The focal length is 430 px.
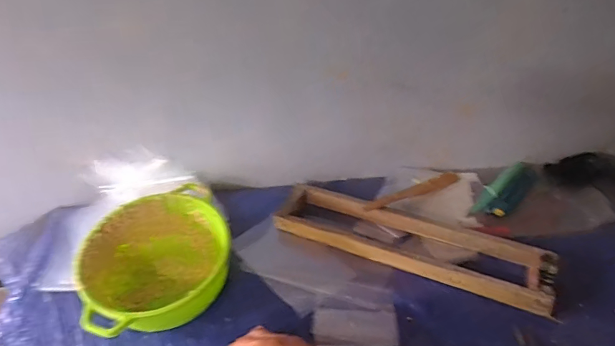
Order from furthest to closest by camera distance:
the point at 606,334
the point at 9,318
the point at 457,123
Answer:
the point at 457,123 → the point at 9,318 → the point at 606,334

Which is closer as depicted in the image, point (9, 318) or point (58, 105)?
point (9, 318)

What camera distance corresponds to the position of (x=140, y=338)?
618 millimetres

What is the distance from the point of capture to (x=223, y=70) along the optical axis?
71.1 centimetres

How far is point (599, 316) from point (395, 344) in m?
0.284

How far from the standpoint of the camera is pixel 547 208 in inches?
28.45

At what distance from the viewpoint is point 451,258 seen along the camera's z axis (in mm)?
704

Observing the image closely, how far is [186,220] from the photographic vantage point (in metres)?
0.709

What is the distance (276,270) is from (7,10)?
542 millimetres

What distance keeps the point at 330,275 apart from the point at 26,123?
22.25 inches

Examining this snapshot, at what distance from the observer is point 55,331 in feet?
2.068

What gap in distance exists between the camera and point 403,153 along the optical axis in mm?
807

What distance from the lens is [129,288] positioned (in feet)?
2.161

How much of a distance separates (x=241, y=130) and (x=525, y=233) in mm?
507

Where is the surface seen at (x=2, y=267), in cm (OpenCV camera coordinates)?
(-60.5, 18.8, 86.0)

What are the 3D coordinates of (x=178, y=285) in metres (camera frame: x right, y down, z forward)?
(-0.202, 0.176, 0.675)

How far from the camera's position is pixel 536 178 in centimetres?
76.0

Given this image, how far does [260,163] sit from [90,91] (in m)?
0.308

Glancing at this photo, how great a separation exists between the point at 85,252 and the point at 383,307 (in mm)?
428

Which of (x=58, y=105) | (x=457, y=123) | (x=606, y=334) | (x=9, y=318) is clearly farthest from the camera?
(x=457, y=123)

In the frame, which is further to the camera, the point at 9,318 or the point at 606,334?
the point at 9,318

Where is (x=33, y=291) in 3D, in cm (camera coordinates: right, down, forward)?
(-42.8, 18.5, 67.7)
